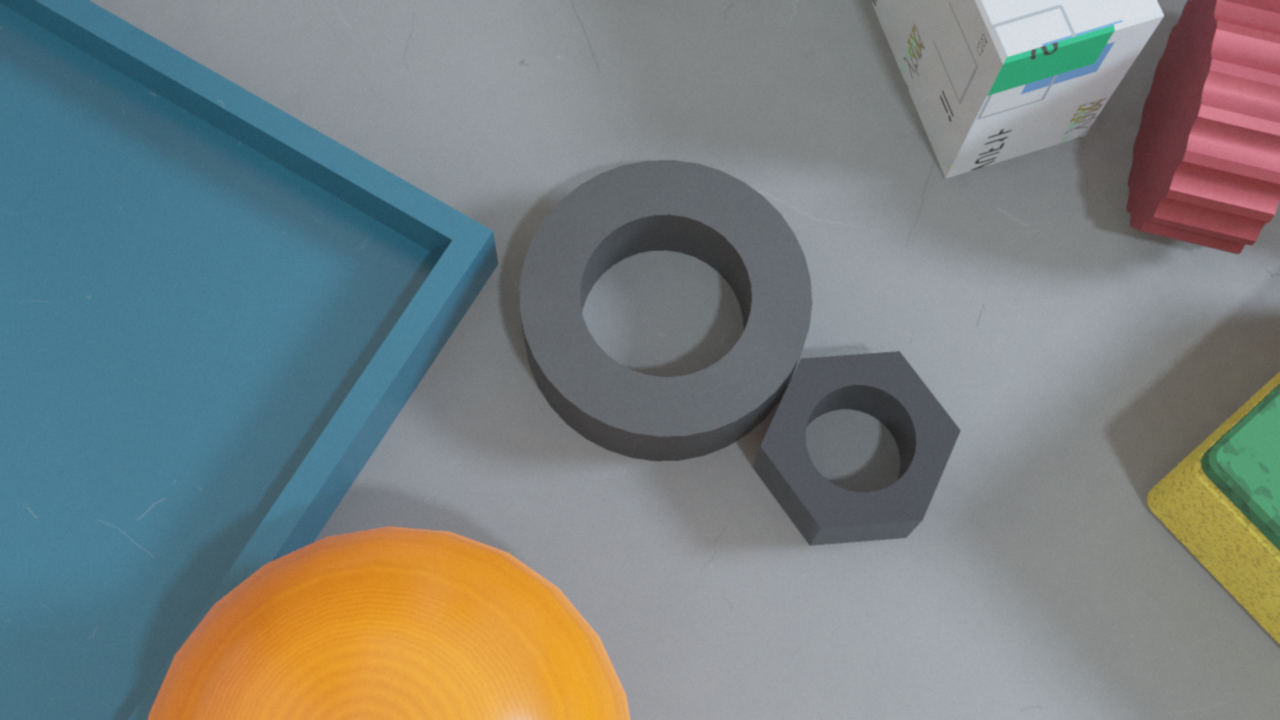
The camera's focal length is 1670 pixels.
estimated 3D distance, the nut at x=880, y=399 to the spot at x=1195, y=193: 6.8 cm.
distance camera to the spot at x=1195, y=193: 30.2 cm.
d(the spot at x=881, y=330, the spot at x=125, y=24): 15.9 cm.
